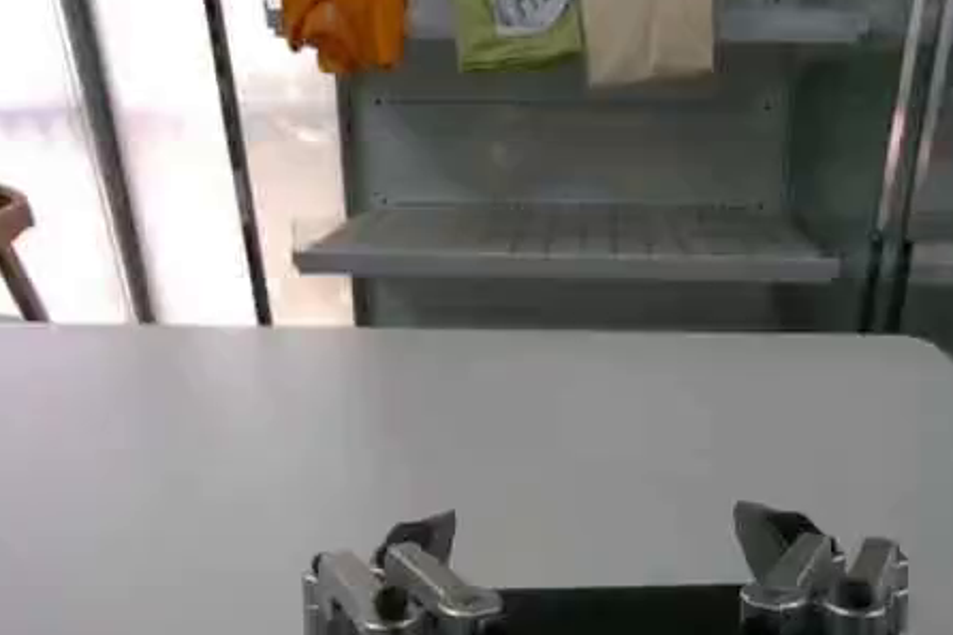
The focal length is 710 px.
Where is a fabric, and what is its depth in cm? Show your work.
Location: (648, 7)
Edges: (584, 28), (712, 28)
Span in the image = 712 − 584 = 128 px
True span ≈ 18.8 cm
Distance = focal length × true span ÷ span in the image = 710 × 18.8 ÷ 128 = 104.3 cm
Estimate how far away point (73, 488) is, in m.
0.398
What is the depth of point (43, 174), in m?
1.809
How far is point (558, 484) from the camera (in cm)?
40.9
